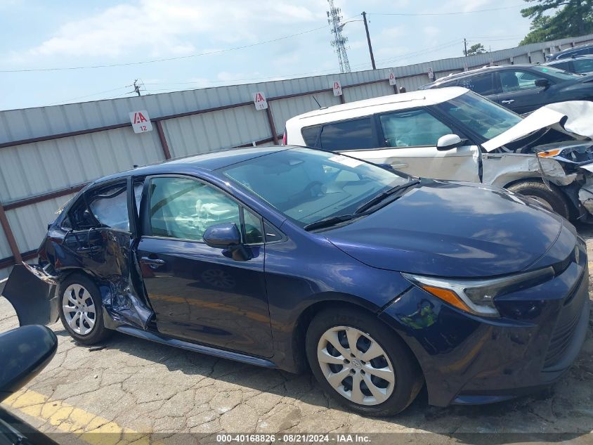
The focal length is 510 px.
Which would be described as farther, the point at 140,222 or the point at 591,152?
the point at 591,152

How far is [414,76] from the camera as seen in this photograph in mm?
21543

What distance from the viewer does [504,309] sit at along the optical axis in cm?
257

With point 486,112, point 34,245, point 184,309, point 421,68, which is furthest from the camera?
point 421,68

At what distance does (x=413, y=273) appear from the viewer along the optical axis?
2.70 metres

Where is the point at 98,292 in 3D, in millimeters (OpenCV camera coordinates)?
(-1773, 627, 4587)

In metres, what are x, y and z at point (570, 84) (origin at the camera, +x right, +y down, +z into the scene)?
(5.39, -2.73, 10.11)

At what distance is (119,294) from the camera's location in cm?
436

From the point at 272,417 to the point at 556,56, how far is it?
1845 centimetres

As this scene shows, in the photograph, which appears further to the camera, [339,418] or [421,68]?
[421,68]

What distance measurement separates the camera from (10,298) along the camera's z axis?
16.5 ft

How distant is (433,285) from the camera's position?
2.64 meters

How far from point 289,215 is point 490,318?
54.3 inches

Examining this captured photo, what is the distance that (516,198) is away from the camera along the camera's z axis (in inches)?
143

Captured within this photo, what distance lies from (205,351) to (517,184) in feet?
11.7

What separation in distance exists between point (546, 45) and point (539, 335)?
1329 inches

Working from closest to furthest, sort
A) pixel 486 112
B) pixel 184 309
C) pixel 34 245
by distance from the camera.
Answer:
pixel 184 309 → pixel 486 112 → pixel 34 245

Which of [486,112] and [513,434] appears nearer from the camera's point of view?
[513,434]

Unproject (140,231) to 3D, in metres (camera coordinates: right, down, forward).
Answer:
(-1.25, 0.07, 4.10)

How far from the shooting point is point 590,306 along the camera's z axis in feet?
12.2

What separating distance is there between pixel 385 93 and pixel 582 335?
1780cm

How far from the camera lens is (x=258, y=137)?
46.8 ft

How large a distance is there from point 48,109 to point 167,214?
749cm
